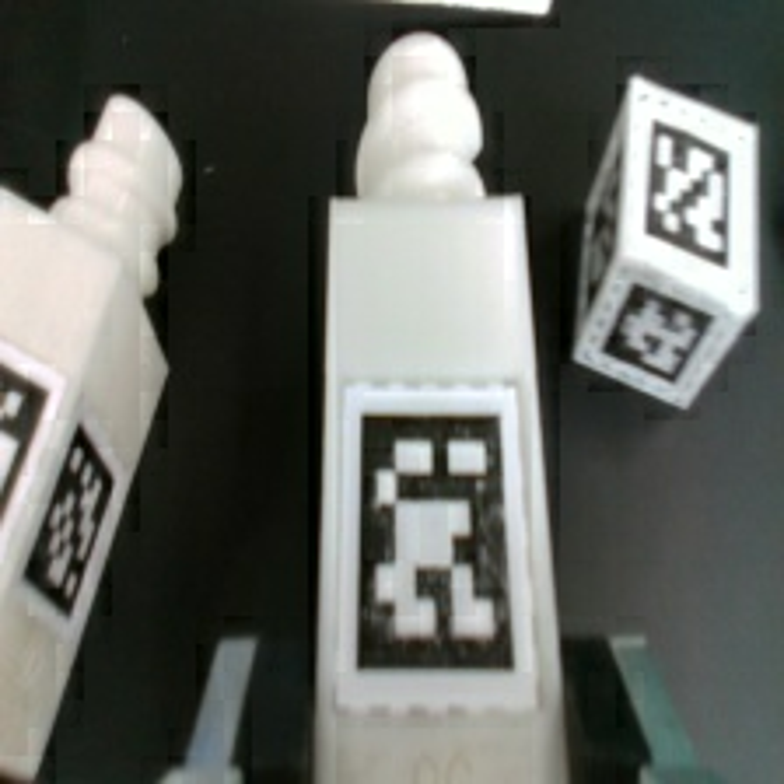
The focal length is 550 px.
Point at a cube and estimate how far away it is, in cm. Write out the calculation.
Position in the image: (666, 239)
Endpoints: (585, 216), (757, 276)
Apparent size = sqrt((757 - 585)^2 + (276 - 216)^2) = 182 px
Real size ≈ 4.4 cm
Distance from the camera = focal length * real size / apparent size = 550 * 4.4 / 182 = 13.3 cm
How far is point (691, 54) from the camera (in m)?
0.182
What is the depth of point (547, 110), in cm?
17.3
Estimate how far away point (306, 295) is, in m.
0.153
